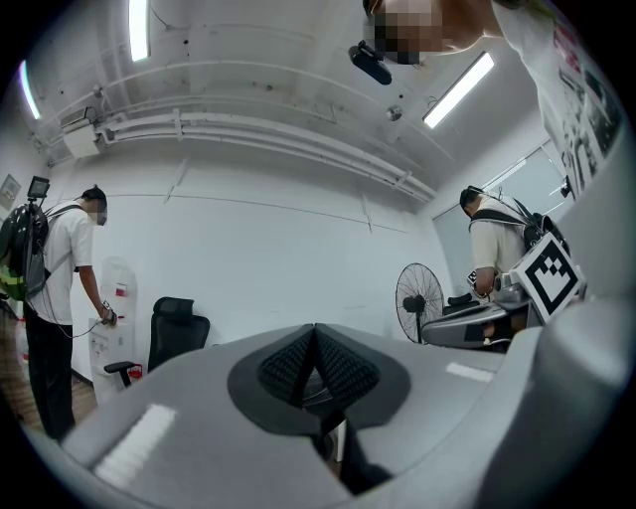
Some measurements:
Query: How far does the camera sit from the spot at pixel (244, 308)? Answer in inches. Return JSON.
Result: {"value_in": 47.1}
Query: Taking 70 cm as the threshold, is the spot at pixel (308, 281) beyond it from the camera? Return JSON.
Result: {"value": true}
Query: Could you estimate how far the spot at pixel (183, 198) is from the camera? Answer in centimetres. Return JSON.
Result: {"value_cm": 130.6}
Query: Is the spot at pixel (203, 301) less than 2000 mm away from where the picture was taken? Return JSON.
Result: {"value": true}
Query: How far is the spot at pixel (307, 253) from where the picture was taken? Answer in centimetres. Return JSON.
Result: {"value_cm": 162.7}
